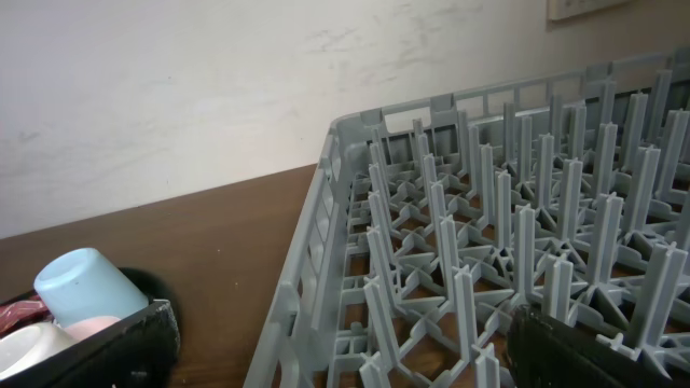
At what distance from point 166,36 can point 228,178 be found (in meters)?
0.248

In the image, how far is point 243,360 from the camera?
0.302 metres

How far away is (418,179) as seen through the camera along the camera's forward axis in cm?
44.9

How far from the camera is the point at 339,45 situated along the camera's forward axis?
1.780 ft

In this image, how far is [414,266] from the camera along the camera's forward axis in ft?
1.058

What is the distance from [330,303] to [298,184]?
32.1cm

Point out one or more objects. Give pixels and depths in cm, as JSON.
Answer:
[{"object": "scuffed white wall", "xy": [162, 97], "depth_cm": 57.4}]

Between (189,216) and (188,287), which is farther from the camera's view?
(189,216)

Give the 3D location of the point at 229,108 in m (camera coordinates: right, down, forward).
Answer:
(-0.189, -0.141, 0.584)

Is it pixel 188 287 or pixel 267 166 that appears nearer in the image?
pixel 188 287

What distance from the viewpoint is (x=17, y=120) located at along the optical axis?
23.20 inches

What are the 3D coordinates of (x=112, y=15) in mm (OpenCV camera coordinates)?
(-344, -266, 520)

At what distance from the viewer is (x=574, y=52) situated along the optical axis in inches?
21.59

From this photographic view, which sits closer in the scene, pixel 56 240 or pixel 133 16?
pixel 133 16

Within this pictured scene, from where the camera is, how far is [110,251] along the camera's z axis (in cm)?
53.6

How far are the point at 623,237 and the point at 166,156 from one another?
2.139 ft

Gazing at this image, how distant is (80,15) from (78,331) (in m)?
0.467

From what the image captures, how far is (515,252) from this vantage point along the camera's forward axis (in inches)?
10.25
